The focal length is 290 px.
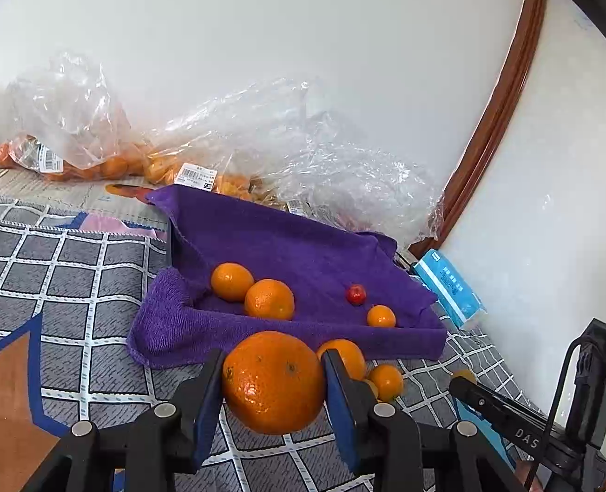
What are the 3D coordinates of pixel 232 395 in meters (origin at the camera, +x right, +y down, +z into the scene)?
(-0.024, 0.051, 0.085)

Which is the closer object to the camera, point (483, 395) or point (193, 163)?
point (483, 395)

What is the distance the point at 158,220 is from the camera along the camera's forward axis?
0.292 metres

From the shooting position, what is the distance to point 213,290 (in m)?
0.222

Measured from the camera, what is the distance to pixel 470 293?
43.5cm

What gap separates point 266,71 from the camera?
0.420 m

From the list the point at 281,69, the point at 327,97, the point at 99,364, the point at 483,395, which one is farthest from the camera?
the point at 327,97

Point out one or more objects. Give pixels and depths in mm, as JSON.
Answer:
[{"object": "small red fruit", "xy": [356, 294], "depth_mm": 321}, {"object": "purple-towel-lined tray", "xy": [278, 239], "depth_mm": 377}, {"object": "small orange fruit", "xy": [381, 317], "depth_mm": 291}]

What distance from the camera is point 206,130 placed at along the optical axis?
0.375 m

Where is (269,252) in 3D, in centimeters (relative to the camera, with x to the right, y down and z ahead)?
(-3.9, 0.7, 33.8)

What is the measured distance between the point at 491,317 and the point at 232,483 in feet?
2.314

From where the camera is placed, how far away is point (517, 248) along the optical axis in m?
0.567

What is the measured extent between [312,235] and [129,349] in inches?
11.99

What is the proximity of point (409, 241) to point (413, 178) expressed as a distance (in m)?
0.305

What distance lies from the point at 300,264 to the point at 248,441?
0.760 ft

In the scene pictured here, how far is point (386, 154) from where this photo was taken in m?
0.407

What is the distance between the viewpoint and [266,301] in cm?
20.8

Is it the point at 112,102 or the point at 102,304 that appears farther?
the point at 112,102
